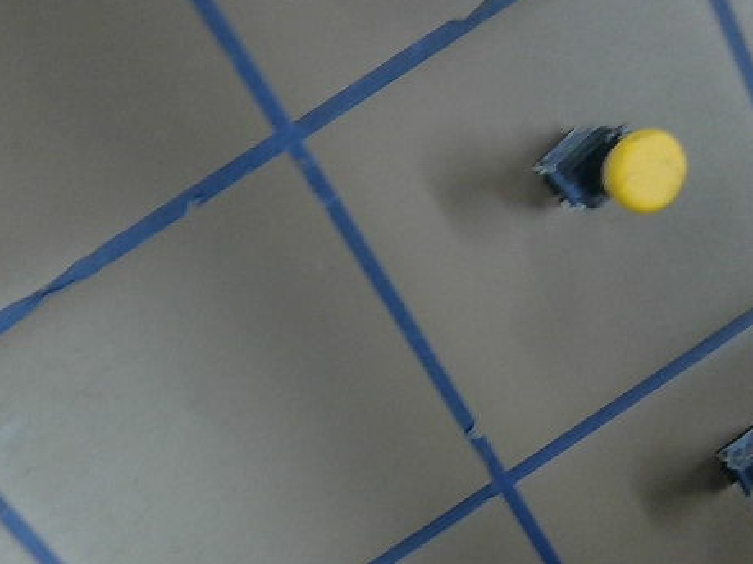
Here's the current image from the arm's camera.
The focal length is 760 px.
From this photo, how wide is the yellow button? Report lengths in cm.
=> about 4 centimeters
